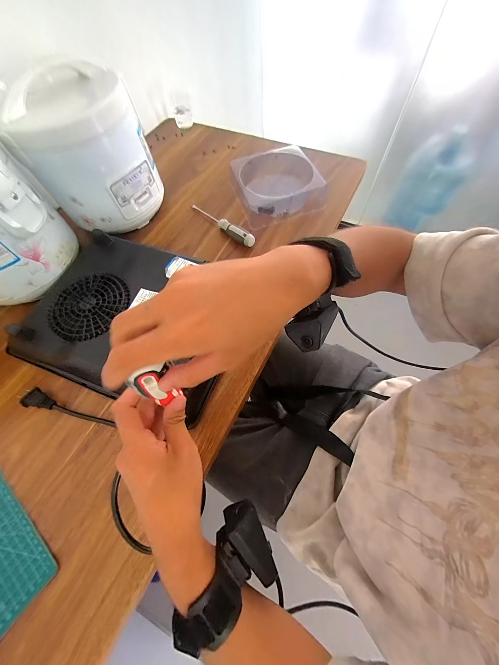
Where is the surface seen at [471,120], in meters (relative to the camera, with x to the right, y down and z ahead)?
(0.858, -0.820, 0.940)

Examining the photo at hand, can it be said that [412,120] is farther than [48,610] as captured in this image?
Yes

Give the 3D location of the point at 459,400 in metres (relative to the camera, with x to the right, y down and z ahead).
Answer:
(0.210, 0.068, 0.244)

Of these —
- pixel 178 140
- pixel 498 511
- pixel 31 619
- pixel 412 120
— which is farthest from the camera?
pixel 412 120

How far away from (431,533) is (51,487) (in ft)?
1.432

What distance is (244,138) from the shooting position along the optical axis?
662 mm

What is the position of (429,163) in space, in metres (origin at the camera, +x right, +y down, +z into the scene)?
(0.758, -0.711, 1.026)

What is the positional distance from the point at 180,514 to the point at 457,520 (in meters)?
0.233

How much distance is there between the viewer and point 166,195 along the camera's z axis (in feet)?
1.894

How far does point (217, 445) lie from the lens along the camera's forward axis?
0.334 metres

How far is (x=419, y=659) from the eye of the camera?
179 mm

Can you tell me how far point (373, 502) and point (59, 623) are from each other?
372 mm

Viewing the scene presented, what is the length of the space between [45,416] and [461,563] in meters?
0.504

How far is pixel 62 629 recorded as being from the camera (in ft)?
0.860

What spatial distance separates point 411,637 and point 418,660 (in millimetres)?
39

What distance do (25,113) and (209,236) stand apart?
31.3 cm

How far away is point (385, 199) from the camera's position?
1309mm

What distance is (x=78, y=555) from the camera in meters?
0.288

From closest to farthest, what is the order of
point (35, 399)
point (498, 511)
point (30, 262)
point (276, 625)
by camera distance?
point (498, 511) → point (276, 625) → point (35, 399) → point (30, 262)

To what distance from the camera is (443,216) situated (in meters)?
1.171

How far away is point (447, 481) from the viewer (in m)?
0.235

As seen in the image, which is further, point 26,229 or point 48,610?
point 26,229

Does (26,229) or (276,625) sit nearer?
(276,625)
